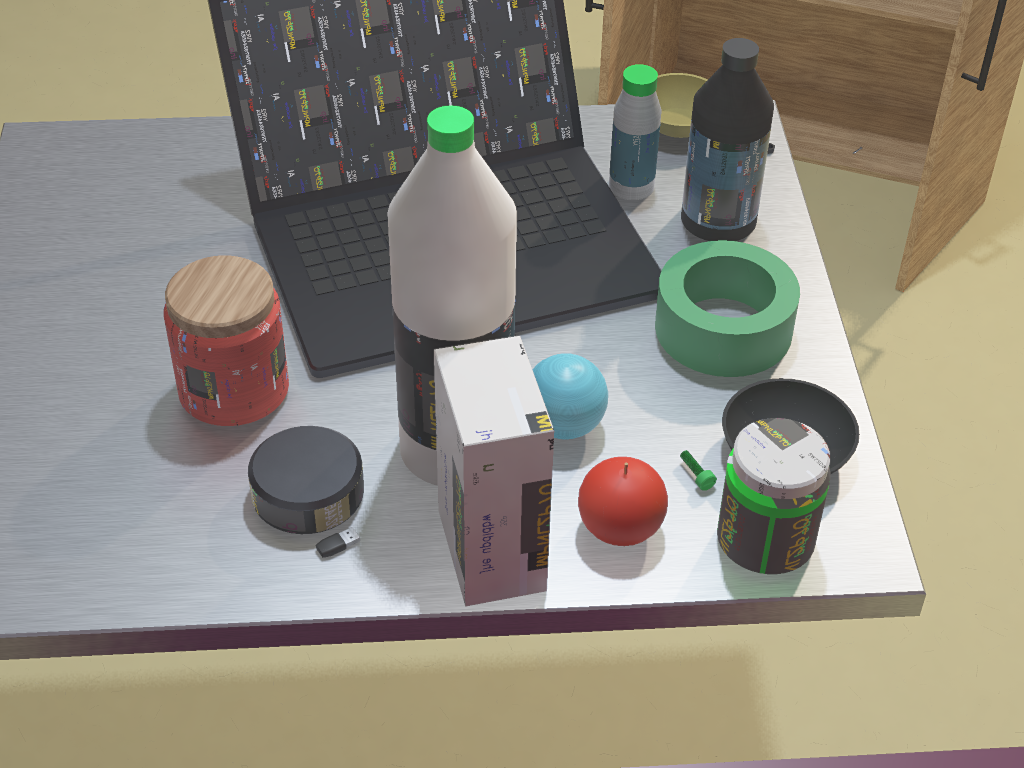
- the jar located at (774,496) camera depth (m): 1.14
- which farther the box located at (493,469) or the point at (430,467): point at (430,467)
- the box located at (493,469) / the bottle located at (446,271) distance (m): 0.14
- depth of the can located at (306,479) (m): 1.22
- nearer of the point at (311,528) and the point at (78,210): point at (311,528)
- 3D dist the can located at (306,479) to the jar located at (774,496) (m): 0.34
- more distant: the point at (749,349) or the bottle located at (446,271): point at (749,349)
